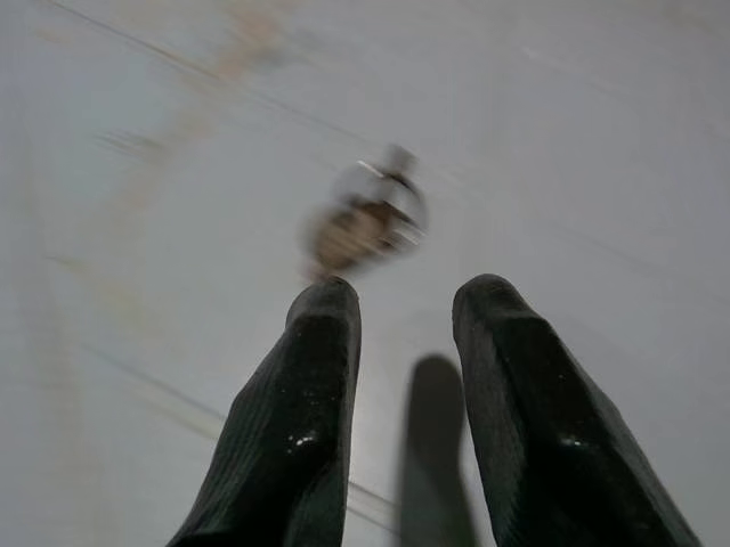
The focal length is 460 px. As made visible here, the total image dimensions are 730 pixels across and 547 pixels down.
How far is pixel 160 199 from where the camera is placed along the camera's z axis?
0.468 feet

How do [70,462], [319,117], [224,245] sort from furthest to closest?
[319,117], [224,245], [70,462]

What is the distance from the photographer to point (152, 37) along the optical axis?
18.4cm

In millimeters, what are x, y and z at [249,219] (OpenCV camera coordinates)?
(-36, -15, 144)

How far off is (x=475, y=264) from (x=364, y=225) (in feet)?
0.13

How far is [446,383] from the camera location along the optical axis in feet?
0.41

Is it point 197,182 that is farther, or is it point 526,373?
point 197,182

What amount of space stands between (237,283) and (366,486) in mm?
64

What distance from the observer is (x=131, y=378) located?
0.372 feet

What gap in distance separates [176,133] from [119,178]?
0.03m

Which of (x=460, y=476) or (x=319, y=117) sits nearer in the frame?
(x=460, y=476)

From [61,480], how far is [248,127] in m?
0.12

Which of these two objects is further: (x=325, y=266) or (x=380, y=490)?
(x=325, y=266)

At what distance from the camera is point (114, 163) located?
147 millimetres

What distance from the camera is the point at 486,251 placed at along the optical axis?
0.15 m

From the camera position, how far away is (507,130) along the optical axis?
0.19 metres

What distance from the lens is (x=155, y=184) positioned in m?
0.15

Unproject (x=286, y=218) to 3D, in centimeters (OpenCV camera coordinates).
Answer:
(-2.4, -1.6, 14.7)

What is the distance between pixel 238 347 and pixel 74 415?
1.56 inches

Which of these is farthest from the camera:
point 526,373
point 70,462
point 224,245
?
point 224,245

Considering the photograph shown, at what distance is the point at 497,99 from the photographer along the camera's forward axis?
0.673 feet

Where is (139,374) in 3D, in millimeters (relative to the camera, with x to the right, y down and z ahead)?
(-55, 26, 114)

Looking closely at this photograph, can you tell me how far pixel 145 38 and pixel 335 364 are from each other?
0.18 meters
